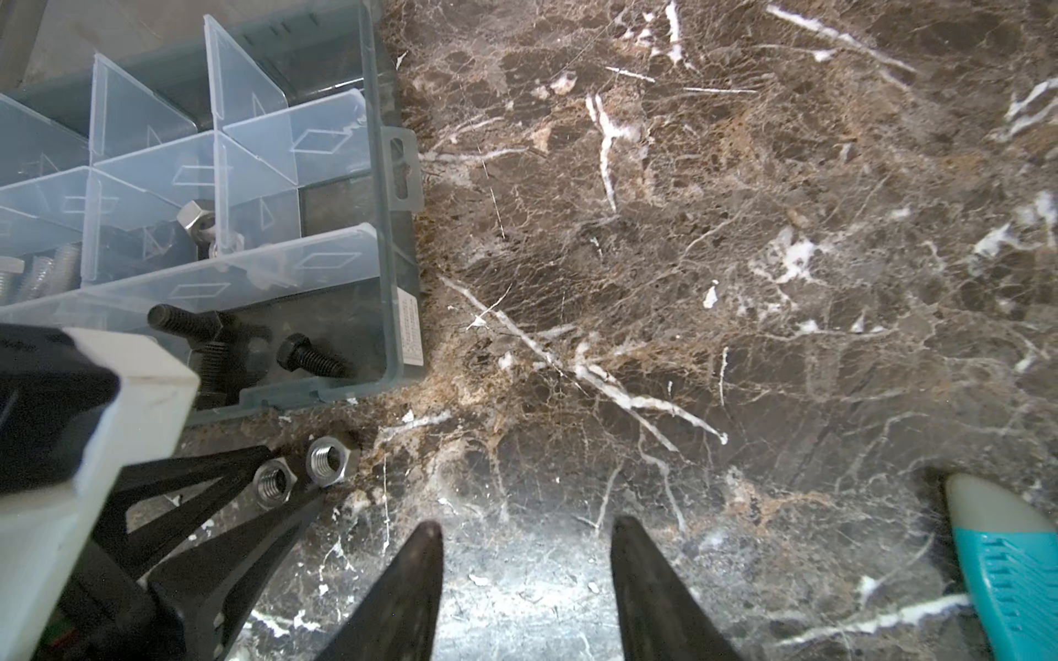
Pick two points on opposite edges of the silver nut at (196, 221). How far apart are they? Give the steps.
Actual span ≈ 2.4 cm
Edges: (196, 200), (196, 242)
Apparent span = 242 − 200 = 42 px
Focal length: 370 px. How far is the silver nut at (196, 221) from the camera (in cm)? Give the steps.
Depth = focal length × actual span ÷ apparent span = 370 × 2.4 ÷ 42 = 21.1 cm
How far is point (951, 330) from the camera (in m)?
0.18
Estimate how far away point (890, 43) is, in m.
0.20
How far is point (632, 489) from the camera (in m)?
0.19
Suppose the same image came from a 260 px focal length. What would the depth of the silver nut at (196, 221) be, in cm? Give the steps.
Depth = focal length × actual span ÷ apparent span = 260 × 2.4 ÷ 42 = 14.9 cm
